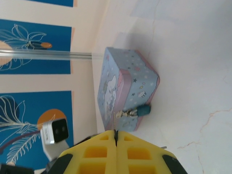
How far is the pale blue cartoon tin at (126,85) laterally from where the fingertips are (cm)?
About 1.6 cm right.

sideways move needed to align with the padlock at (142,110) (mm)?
50 mm right, more or less.

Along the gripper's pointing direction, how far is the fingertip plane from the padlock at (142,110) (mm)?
159 mm ahead.

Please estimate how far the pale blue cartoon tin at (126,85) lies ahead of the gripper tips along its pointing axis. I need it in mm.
141 mm in the pointing direction.

